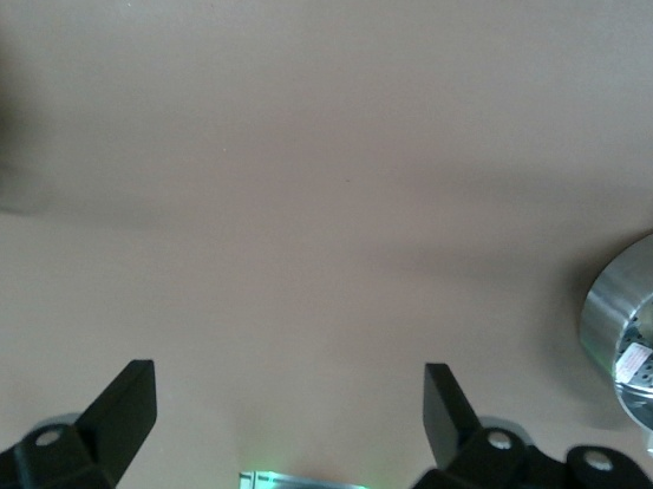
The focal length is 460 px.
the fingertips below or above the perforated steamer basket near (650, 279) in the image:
Below.
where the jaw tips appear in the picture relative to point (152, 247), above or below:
Below.
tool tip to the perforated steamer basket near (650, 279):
17.7 in.
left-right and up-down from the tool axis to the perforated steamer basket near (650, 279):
13.5 in to the right, then 1.8 in down.
